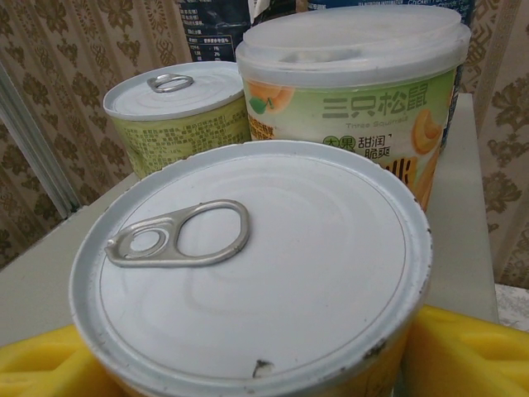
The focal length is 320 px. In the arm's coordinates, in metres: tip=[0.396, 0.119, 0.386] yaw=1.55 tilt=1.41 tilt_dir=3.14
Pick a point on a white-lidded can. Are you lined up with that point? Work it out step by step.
White-lidded can: pixel (307, 305)
Spot straight below the gripper: (271, 321)
Error right in the image ≈ 0.010 m
Error up in the image ≈ -0.024 m (as if seen from straight overhead; perspective puts the point's pixel above the landing spot)
Image right, in the arm's axes = (cos(yaw), sin(yaw)) = (cos(1.55), sin(1.55)) = (0.021, 1.000)
Image up, in the arm's axes = (-sin(yaw), cos(yaw)) = (-1.000, 0.021)
Move = error right × image right + error up × image up = 0.010 × (0.021, 1.000) + (-0.024) × (-1.000, 0.021) = (0.024, 0.009) m
Goal = tip + move = (0.396, 0.119) + (0.024, 0.009) = (0.420, 0.128) m
Length of the move = √(0.024² + 0.009²) = 0.026 m
Lined up (within 0.02 m)? 0.026 ≥ 0.02, so no
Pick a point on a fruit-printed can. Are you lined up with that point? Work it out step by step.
Fruit-printed can: pixel (362, 87)
Spot straight below the gripper: (271, 321)
Error right in the image ≈ 0.030 m
Error up in the image ≈ 0.028 m
Image right, in the arm's axes = (cos(yaw), sin(yaw)) = (cos(1.55), sin(1.55)) = (0.021, 1.000)
Image up, in the arm's axes = (-sin(yaw), cos(yaw)) = (-1.000, 0.021)
Move = error right × image right + error up × image up = 0.030 × (0.021, 1.000) + 0.028 × (-1.000, 0.021) = (-0.027, 0.031) m
Goal = tip + move = (0.396, 0.119) + (-0.027, 0.031) = (0.369, 0.150) m
Length of the move = √((-0.027)² + 0.031²) = 0.041 m
Lined up (within 0.02 m)? 0.041 ≥ 0.02, so no
